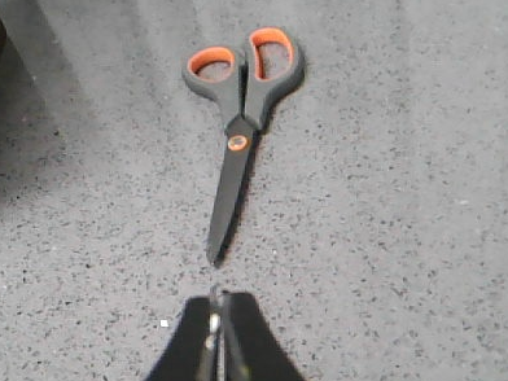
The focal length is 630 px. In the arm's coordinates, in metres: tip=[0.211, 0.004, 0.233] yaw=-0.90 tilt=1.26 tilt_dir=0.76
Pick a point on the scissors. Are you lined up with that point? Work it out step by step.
Scissors: pixel (215, 74)
Spot straight below the gripper: below the picture
Gap right in the picture ≈ -0.029 m
Gap up in the picture ≈ 0.293 m
Picture right, in the arm's axes = (cos(yaw), sin(yaw)) = (cos(-0.90), sin(-0.90)) = (0.622, -0.783)
Picture up, in the arm's axes = (-sin(yaw), cos(yaw)) = (0.783, 0.622)
Move = gap right * picture right + gap up * picture up = -0.029 * (0.622, -0.783) + 0.293 * (0.783, 0.622) = (0.211, 0.205) m
Target = tip + move = (0.211, 0.004) + (0.211, 0.205) = (0.422, 0.209) m
Distance to move = sqrt(0.211^2 + 0.205^2) = 0.294 m
Lined up (within 0.02 m)? 0.294 >= 0.02, so no
